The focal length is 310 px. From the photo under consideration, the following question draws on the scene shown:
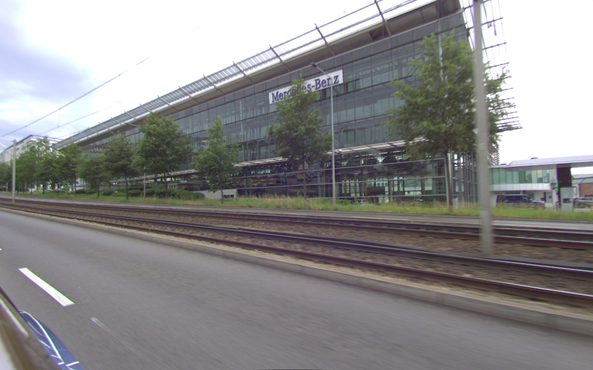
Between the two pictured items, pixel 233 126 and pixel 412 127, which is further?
pixel 233 126

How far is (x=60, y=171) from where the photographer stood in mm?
70367

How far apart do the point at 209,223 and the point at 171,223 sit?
2401 mm

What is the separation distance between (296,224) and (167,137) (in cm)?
3428

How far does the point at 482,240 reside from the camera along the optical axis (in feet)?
24.9

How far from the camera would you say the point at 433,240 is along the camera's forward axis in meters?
8.00

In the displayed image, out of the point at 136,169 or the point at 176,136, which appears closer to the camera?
the point at 176,136

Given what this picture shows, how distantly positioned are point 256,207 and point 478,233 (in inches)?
920

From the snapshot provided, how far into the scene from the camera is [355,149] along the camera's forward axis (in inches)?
1444

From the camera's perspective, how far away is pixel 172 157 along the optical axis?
1729 inches

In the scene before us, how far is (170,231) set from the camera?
40.4 ft

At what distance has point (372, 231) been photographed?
9536 millimetres

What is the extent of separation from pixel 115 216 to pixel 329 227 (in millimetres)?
14376

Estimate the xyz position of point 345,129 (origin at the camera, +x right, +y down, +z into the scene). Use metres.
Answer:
(7.16, -7.12, 41.34)

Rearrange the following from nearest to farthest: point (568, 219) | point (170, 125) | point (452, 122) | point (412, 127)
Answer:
point (568, 219) < point (452, 122) < point (412, 127) < point (170, 125)

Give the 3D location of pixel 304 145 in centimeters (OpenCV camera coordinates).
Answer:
(114, -334, 2718)

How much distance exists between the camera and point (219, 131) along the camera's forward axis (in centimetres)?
3400

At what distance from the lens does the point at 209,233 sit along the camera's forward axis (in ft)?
36.5

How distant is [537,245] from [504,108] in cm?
1542

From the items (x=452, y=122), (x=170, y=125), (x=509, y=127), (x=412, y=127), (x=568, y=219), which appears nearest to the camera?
(x=568, y=219)

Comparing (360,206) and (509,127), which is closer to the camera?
(509,127)

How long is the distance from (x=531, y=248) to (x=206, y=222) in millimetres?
11322

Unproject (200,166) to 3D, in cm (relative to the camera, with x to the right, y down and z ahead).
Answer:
(-981, -188, 3295)
